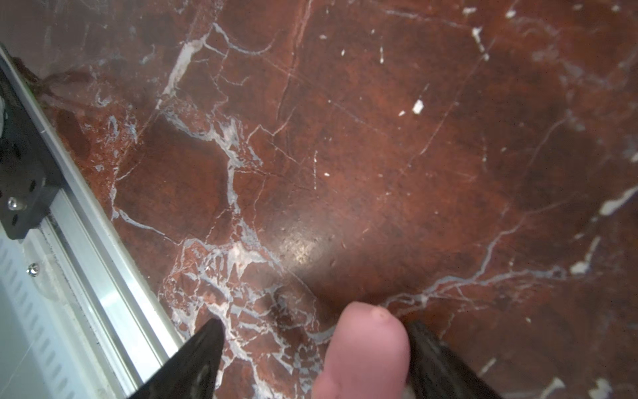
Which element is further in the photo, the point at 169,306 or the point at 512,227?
the point at 169,306

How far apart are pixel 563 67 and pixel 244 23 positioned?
14.6 centimetres

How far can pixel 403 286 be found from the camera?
0.100 metres

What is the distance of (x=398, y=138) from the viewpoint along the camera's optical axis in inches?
3.99

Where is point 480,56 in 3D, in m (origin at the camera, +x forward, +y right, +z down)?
(0.092, 0.070, -0.055)

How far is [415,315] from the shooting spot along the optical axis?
9.8 cm

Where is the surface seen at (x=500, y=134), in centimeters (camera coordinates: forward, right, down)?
(8.9, 7.6, -2.5)

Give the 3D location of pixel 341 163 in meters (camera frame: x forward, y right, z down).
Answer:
(0.109, 0.015, -0.017)

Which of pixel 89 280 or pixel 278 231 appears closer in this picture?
pixel 278 231

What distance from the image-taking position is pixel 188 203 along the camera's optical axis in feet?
0.455

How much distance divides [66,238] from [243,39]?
0.196 m

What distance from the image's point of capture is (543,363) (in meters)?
0.085

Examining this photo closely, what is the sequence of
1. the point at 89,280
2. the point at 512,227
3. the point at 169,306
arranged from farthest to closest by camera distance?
the point at 89,280 → the point at 169,306 → the point at 512,227

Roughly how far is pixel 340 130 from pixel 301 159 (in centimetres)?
2.4

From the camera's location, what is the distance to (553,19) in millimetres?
85

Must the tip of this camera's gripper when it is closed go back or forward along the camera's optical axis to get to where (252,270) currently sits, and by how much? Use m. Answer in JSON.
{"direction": "forward", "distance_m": 0.030}

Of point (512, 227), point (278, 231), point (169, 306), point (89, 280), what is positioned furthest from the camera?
point (89, 280)

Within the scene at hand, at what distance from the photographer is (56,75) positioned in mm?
183

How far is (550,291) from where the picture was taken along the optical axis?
8.4 cm

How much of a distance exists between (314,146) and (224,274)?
0.085 meters

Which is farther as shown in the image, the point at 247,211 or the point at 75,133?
the point at 75,133

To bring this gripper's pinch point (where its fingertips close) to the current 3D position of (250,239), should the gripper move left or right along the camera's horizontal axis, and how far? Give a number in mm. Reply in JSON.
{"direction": "left", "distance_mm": 33}

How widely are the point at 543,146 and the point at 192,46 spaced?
18.4 centimetres

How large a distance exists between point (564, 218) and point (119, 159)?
24.3cm

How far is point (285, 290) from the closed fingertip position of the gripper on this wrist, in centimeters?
2.7

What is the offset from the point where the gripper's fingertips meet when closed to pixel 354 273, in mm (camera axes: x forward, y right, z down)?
(12, 22, -18)

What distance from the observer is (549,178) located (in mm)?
85
